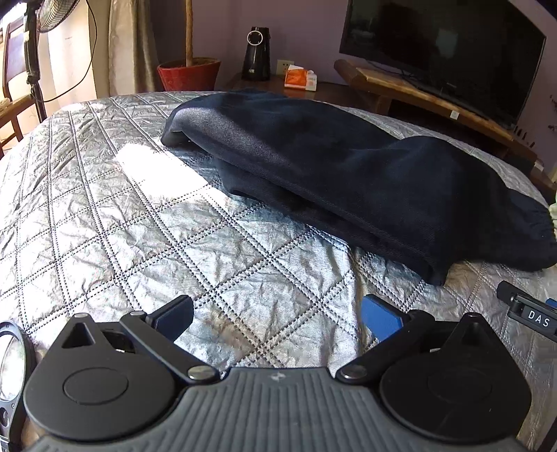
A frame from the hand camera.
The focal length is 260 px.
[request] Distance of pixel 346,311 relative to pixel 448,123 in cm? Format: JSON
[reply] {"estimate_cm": 110.8}
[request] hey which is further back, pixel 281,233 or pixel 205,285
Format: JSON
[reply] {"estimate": "pixel 281,233"}
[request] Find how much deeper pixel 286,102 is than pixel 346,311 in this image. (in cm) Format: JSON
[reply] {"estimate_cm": 15.9}
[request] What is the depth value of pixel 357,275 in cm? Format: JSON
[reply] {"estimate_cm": 18.9}
